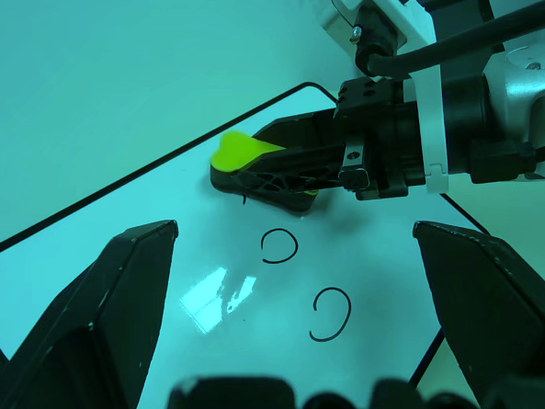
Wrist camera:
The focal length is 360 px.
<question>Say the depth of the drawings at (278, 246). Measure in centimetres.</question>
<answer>around 23.0 cm</answer>
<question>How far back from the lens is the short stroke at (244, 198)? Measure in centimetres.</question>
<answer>around 24.4 cm</answer>
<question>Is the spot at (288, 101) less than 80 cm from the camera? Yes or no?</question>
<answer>yes</answer>
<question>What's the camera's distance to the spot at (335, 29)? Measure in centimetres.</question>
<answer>around 15.7 cm</answer>
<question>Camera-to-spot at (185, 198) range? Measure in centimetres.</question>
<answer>around 23.9 cm</answer>
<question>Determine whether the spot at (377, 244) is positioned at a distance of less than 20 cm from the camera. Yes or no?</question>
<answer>no</answer>
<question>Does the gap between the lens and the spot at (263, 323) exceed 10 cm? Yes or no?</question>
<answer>yes</answer>
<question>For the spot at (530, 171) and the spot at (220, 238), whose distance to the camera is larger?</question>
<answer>the spot at (220, 238)</answer>
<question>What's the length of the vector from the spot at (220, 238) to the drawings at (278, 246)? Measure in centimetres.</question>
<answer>around 3.7 cm</answer>
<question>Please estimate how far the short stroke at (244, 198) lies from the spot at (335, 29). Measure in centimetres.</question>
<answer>around 12.2 cm</answer>
